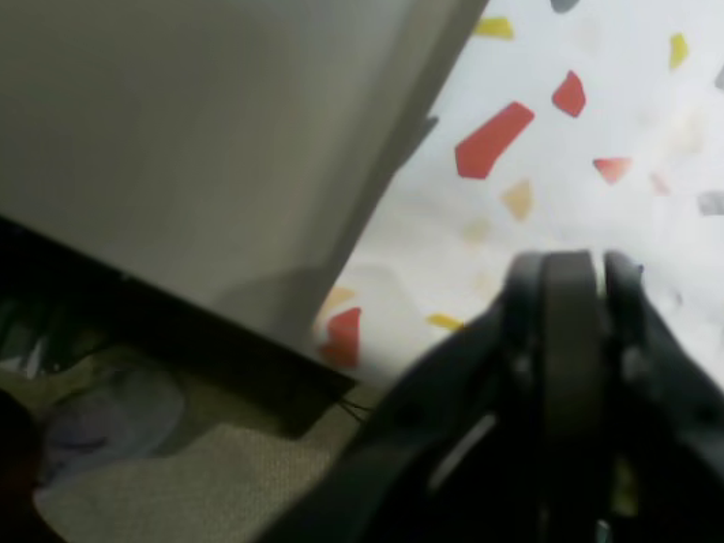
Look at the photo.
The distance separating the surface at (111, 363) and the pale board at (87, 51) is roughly 86.9 centimetres.
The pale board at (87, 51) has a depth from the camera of 19.1 centimetres.
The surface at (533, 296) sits 10.4 centimetres from the camera.
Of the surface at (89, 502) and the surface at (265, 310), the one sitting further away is the surface at (89, 502).
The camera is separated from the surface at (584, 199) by 17.3 centimetres.
